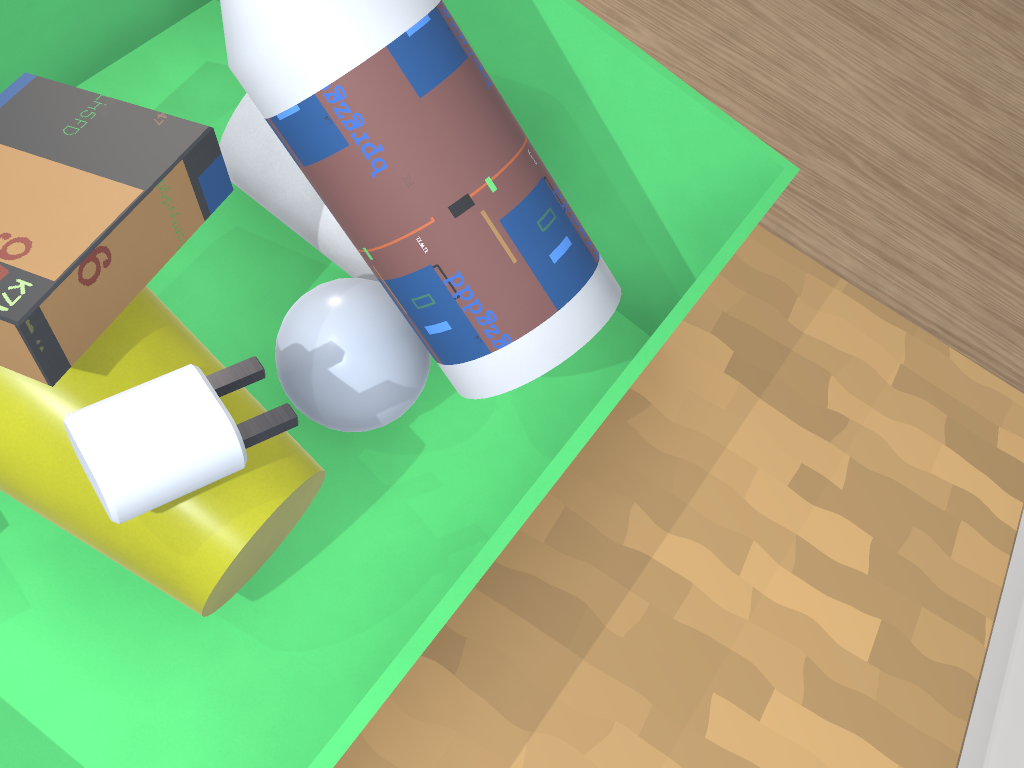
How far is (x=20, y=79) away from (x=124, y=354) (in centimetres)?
9.5

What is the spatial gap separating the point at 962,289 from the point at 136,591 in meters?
1.831

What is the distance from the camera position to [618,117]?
48.4cm

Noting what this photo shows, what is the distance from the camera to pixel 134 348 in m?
0.377

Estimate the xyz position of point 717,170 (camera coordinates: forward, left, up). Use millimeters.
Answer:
(473, -78, 81)

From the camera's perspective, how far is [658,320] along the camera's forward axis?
1.776 feet

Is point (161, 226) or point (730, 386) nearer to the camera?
point (161, 226)

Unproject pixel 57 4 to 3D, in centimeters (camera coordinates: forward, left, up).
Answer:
(46.8, 17.0, 14.2)

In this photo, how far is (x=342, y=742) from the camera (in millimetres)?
298

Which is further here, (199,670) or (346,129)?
(199,670)

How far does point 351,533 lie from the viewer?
45.6 cm

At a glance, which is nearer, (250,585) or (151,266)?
(151,266)

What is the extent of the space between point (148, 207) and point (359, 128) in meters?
0.067

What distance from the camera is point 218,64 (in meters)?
0.549

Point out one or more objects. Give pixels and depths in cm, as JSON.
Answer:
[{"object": "plug", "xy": [168, 437], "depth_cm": 34.5}, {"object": "ball", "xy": [350, 356], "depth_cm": 43.3}]

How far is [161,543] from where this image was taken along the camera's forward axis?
37.1cm

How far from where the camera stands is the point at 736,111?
206.7cm

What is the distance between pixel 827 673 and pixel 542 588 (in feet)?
0.397
